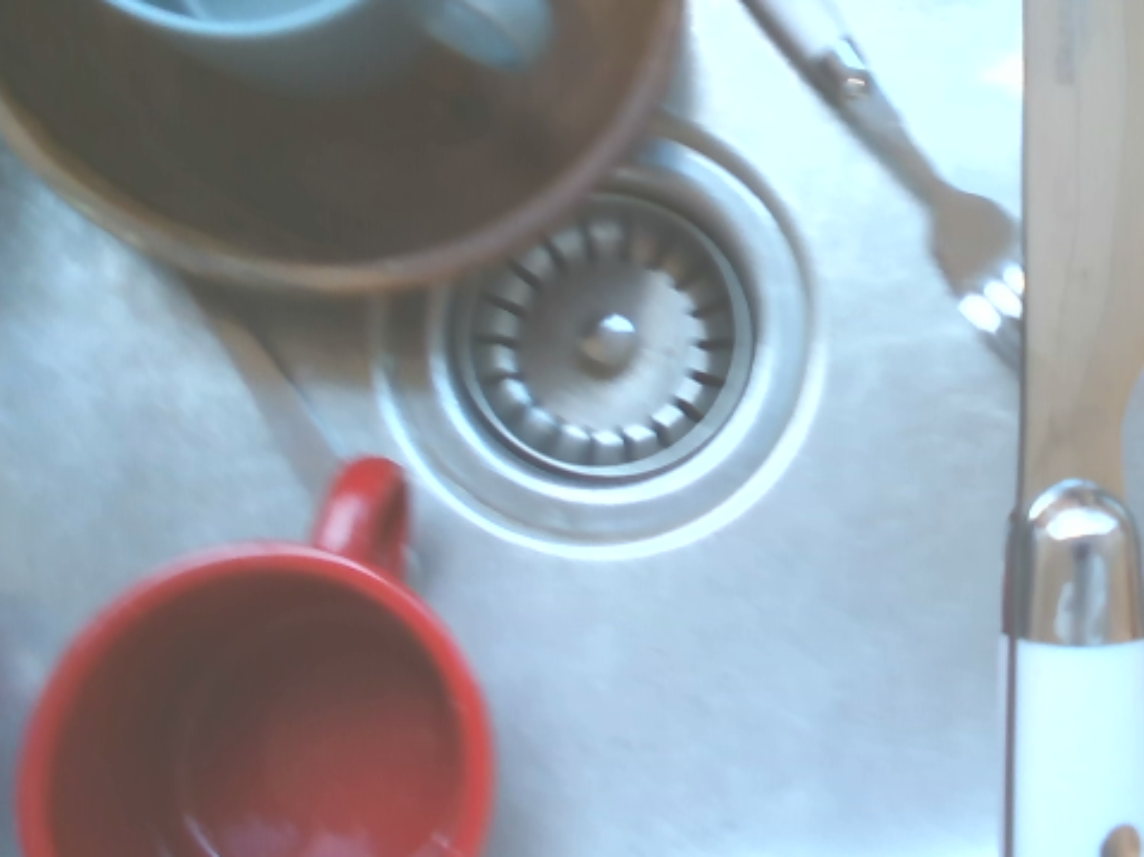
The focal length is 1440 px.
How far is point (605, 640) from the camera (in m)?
0.38
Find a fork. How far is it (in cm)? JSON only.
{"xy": [856, 101], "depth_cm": 39.3}
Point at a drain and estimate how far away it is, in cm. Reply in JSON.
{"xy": [607, 344], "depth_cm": 40.4}
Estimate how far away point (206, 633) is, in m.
0.34
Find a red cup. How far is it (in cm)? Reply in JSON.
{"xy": [249, 755], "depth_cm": 36.0}
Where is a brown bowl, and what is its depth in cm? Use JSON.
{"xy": [345, 146], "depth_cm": 37.6}
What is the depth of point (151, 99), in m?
0.36
